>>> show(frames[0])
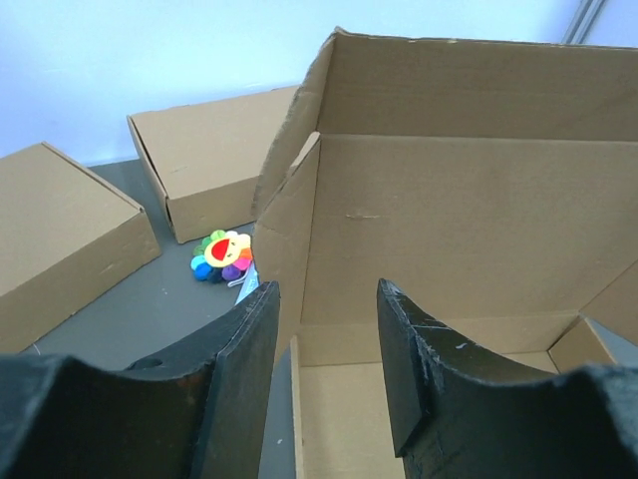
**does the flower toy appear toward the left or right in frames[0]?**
Left

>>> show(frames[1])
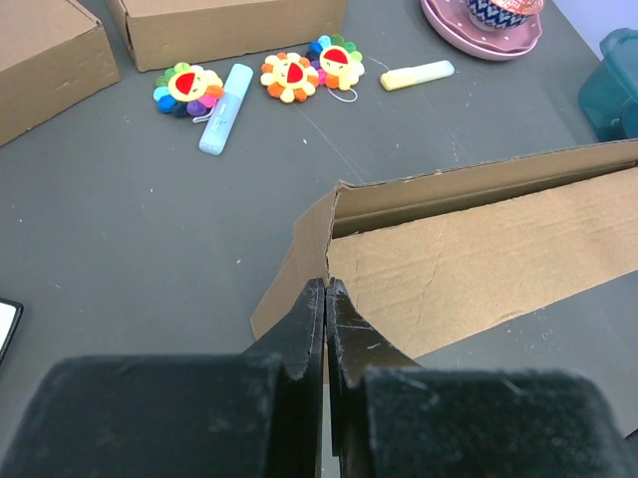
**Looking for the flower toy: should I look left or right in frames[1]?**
Left

